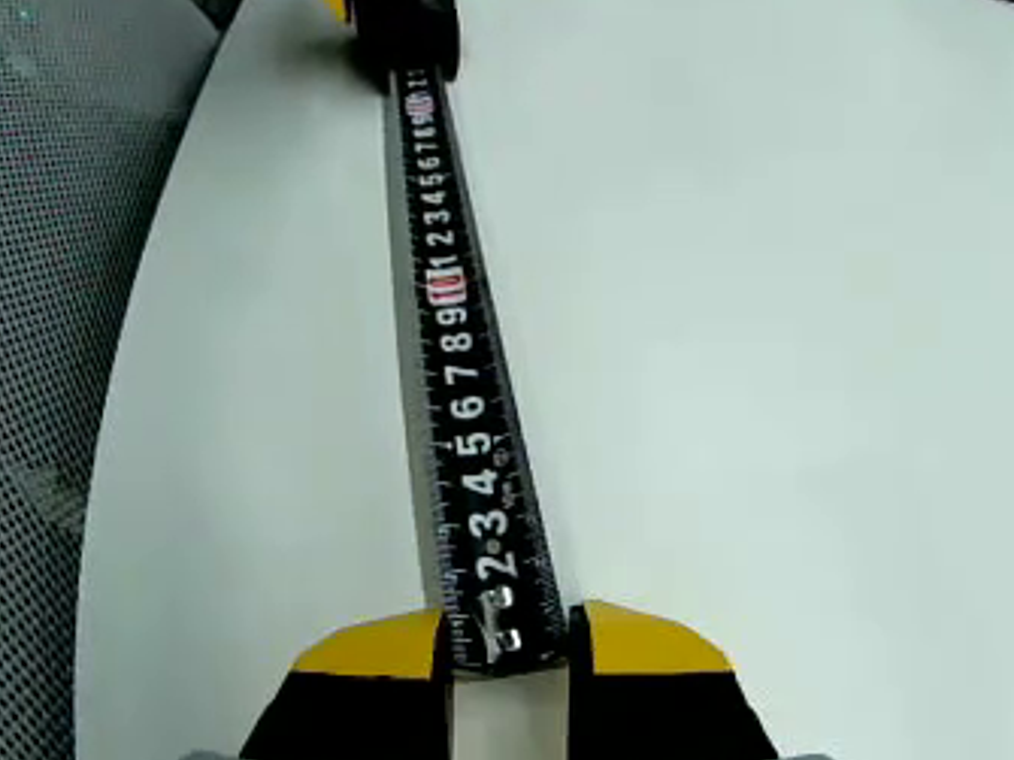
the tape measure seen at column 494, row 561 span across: 1in
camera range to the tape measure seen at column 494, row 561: 5in
